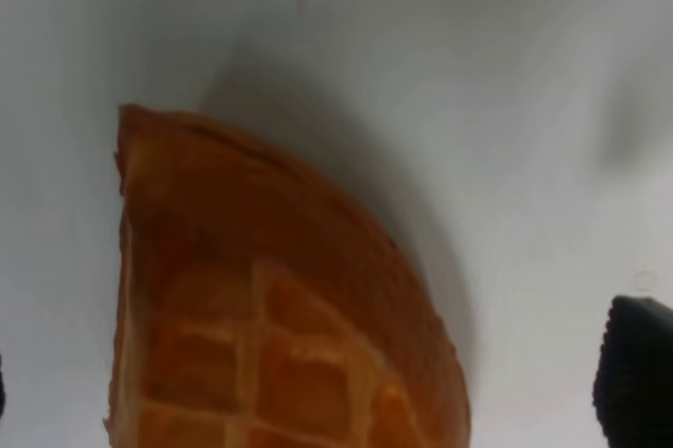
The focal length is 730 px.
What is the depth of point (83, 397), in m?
0.17
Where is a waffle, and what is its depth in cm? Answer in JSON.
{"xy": [281, 331], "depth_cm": 12.9}
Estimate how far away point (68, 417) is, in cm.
17.4
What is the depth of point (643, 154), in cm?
13.7
